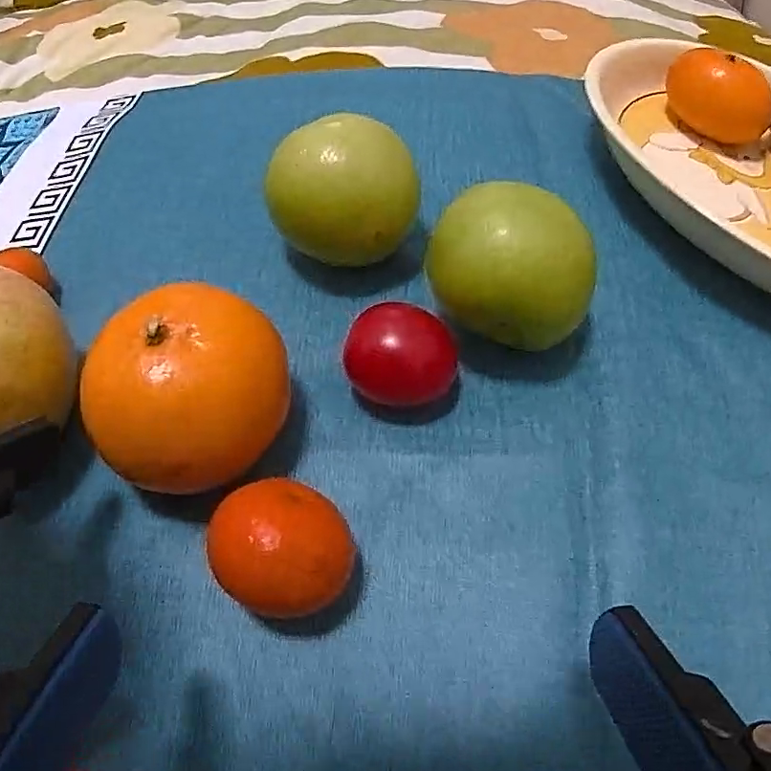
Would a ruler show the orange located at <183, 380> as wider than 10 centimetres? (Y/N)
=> N.
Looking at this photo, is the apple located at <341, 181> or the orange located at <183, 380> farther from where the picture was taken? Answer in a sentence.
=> Of the apple located at <341, 181> and the orange located at <183, 380>, the camera is farther from the apple.
